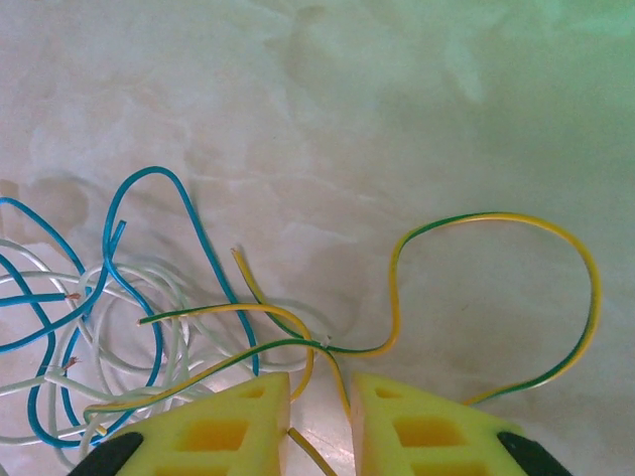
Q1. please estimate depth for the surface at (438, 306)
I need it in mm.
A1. I'd say 107mm.

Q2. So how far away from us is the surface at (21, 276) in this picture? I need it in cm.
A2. The surface at (21, 276) sits about 13.0cm away.

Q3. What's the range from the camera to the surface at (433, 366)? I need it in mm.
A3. 108mm.

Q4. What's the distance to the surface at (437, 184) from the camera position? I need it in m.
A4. It's 0.107m away.

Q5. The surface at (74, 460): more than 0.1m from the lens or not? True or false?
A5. True

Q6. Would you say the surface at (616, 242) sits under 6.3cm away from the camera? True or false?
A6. False

